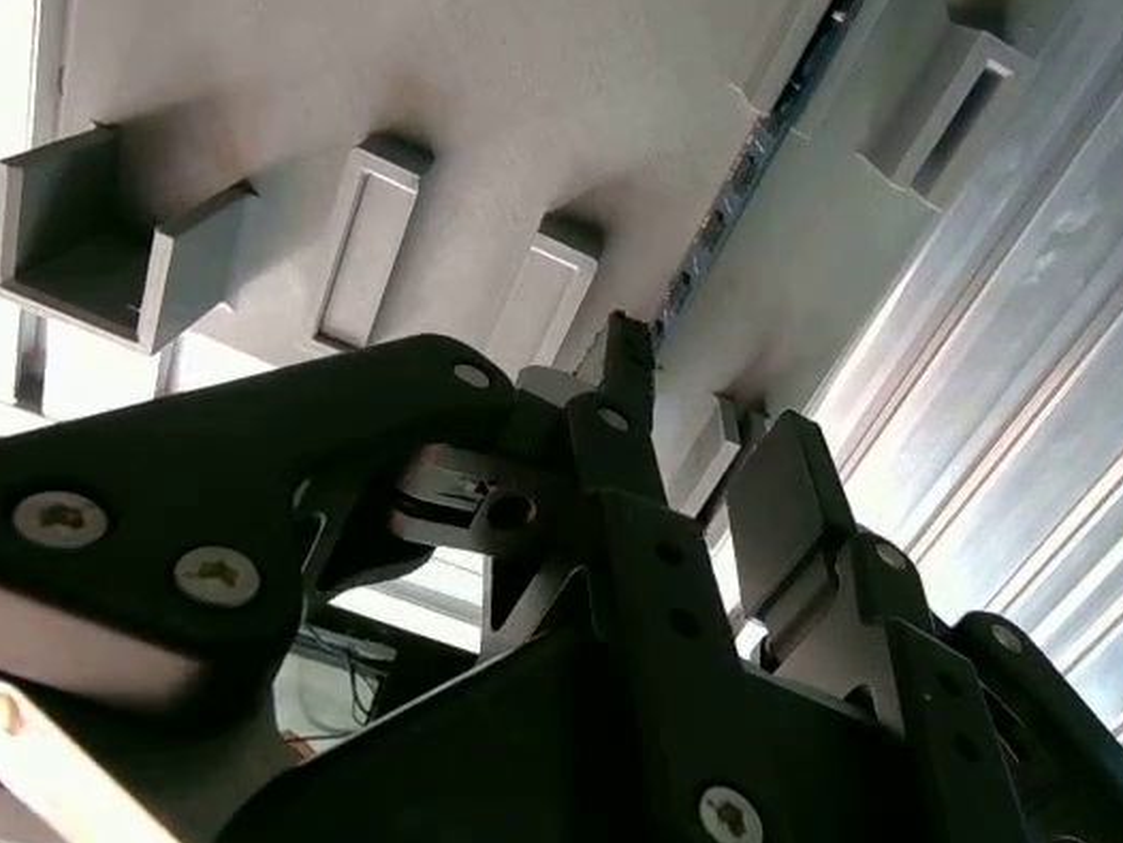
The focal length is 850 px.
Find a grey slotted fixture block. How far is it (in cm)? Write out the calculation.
Position in the image: (378, 184)
Opposite edges: (327, 230), (398, 254)
Span in the image = √((398 - 327)² + (254 - 230)²) = 75 px
Actual span ≈ 1.8 cm
Depth = focal length · actual span / span in the image = 850 · 1.8 / 75 = 20.4 cm
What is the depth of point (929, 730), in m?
0.09
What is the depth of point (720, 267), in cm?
22.2
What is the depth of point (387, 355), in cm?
10.9
